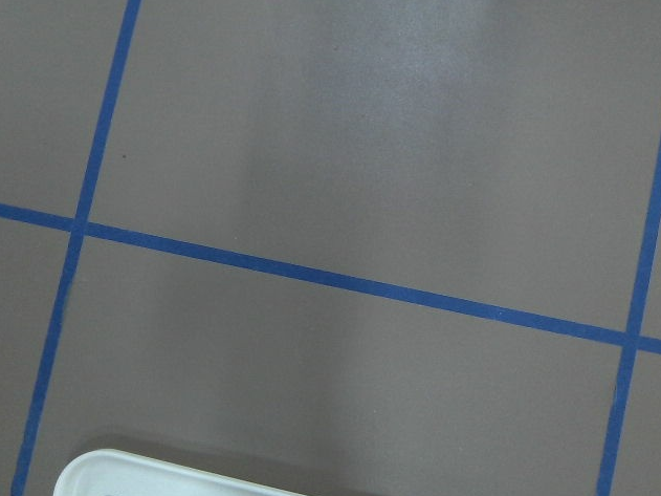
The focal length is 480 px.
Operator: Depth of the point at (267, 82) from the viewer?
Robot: 355 millimeters
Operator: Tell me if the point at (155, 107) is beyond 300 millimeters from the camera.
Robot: Yep
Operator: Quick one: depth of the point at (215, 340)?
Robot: 349 millimeters
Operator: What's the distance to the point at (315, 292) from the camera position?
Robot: 348 millimeters
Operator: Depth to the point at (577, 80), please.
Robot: 348 millimeters
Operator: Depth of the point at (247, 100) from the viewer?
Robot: 355 millimeters
